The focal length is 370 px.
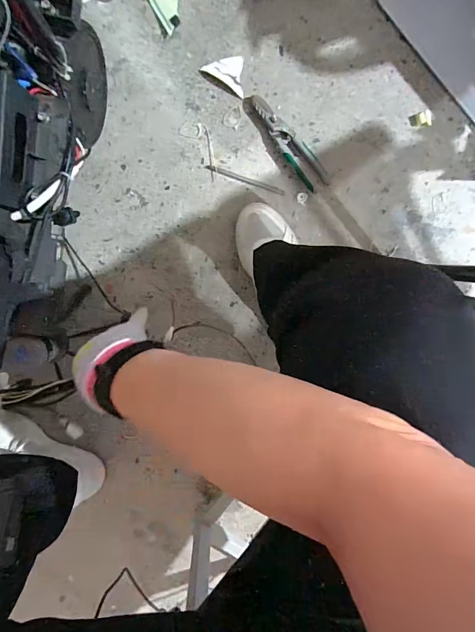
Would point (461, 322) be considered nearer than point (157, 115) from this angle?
Yes

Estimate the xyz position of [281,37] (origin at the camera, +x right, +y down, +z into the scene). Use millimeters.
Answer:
(74, -474, 622)

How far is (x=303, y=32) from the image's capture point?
0.62m

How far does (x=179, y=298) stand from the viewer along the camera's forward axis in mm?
677

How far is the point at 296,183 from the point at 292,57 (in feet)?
0.68

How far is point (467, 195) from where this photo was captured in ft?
2.26

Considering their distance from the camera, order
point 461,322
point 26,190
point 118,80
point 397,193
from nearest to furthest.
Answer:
point 461,322 → point 26,190 → point 118,80 → point 397,193

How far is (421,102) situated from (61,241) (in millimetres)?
672

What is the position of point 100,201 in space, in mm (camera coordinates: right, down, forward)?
(-241, -201, 642)

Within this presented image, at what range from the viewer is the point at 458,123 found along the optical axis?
660mm

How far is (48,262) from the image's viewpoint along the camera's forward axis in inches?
19.38

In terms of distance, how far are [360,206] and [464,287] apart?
0.26 m

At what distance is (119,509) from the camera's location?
727 millimetres

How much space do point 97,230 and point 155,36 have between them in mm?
337

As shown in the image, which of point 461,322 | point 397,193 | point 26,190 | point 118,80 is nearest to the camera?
point 461,322

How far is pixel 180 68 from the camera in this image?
2.041 ft

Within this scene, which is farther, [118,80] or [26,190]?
[118,80]

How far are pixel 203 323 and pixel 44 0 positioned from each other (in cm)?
49.3

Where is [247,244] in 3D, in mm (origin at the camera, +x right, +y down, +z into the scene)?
(18, -124, 637)

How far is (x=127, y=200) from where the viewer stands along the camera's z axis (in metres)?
0.65

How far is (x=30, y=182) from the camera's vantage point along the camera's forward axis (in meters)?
0.46

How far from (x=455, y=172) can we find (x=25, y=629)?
0.90 metres

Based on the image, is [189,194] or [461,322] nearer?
[461,322]
